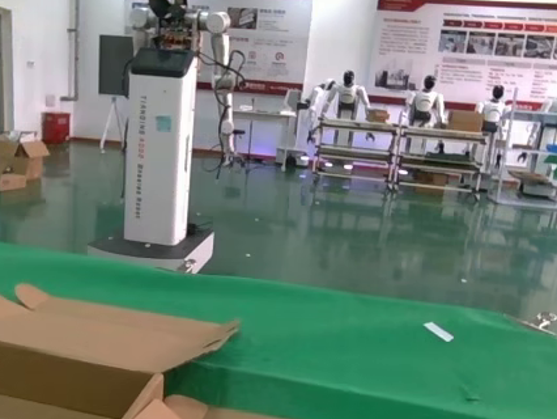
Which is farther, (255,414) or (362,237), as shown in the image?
(362,237)

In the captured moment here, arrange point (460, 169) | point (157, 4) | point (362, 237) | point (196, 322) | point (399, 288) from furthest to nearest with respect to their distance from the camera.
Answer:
point (460, 169) > point (362, 237) > point (399, 288) > point (157, 4) > point (196, 322)

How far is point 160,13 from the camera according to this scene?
251.6 cm

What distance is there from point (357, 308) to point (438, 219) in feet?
14.428

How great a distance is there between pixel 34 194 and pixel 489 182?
4871mm

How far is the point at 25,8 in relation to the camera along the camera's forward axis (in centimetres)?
615.6

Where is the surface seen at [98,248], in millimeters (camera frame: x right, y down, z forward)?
(-891, 191, 2467)

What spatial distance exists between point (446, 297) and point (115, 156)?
15.684ft

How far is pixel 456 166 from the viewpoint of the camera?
19.656 feet

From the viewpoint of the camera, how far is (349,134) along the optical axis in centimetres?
623.0

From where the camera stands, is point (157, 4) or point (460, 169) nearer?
point (157, 4)

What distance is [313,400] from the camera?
1.603 ft

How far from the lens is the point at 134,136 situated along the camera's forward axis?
249.0 cm

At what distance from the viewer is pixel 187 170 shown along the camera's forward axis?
2632 mm

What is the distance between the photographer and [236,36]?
6.548 m

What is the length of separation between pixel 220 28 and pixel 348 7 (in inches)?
168.83

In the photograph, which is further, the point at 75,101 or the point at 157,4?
the point at 75,101

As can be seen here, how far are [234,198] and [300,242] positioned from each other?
1312 millimetres

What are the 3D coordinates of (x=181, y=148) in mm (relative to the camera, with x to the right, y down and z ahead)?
(-479, -295, 2498)

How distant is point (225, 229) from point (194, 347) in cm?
344.3

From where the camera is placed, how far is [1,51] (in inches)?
236.87

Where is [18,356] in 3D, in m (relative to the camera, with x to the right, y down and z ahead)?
(-0.238, 0.135, 0.443)

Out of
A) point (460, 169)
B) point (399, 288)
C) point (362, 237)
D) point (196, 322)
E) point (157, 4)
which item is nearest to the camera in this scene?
point (196, 322)
